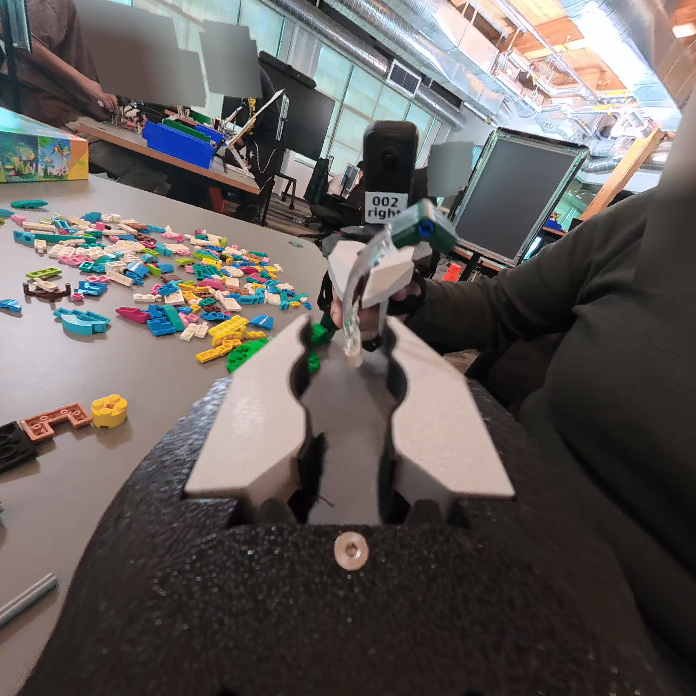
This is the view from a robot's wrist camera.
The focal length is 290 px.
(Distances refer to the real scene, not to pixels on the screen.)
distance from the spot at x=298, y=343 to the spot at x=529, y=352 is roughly 547 millimetres
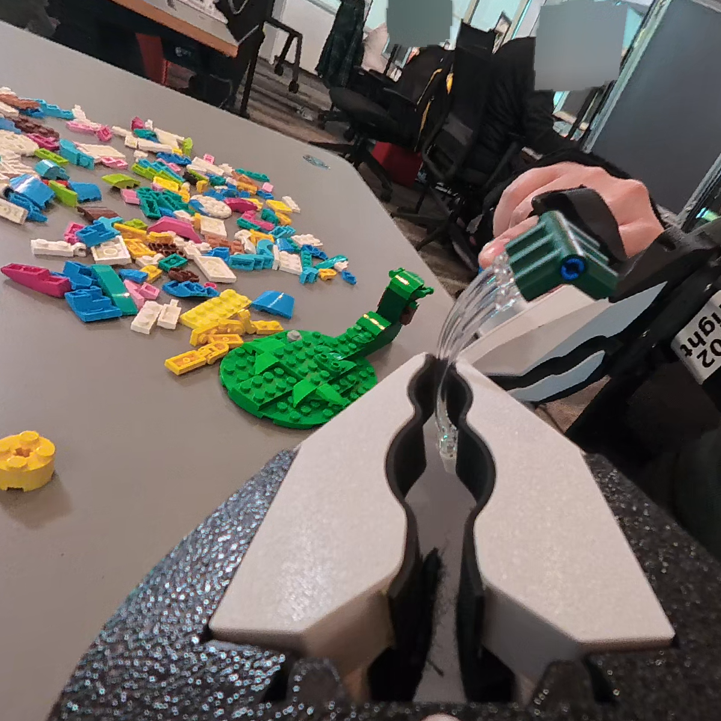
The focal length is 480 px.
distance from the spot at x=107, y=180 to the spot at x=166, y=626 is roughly 357 millimetres
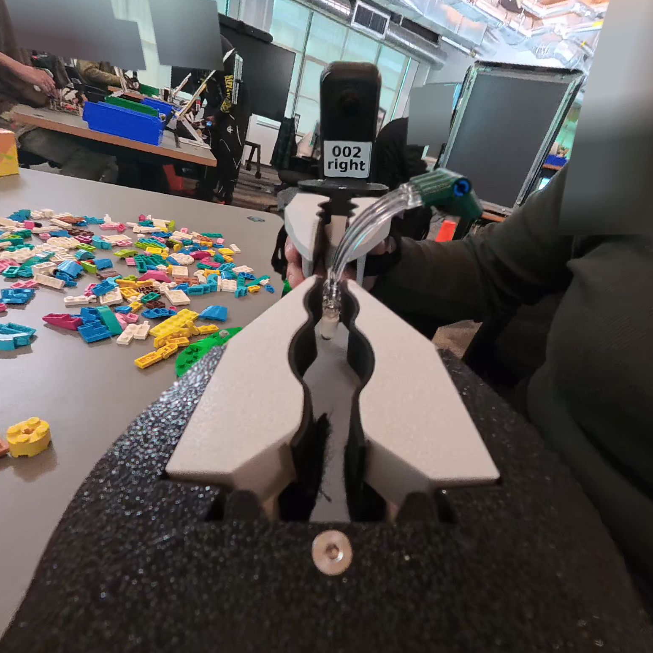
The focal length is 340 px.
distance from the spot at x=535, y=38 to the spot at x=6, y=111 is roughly 6164 millimetres
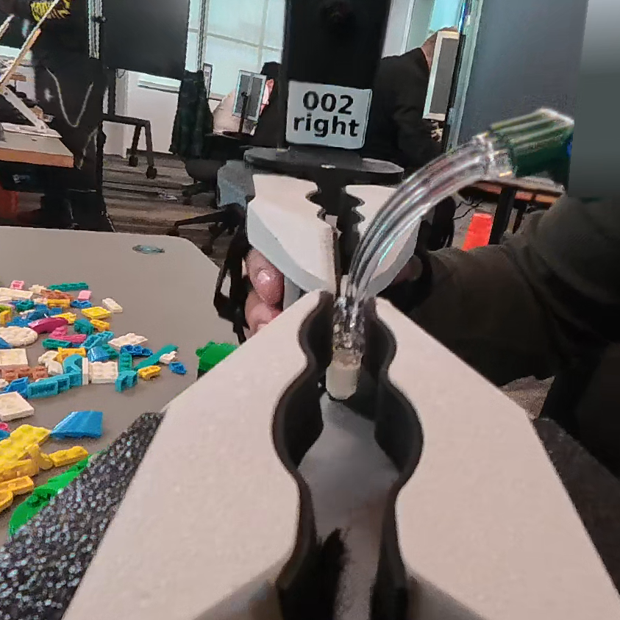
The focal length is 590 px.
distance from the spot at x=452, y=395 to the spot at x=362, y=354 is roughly 38 millimetres
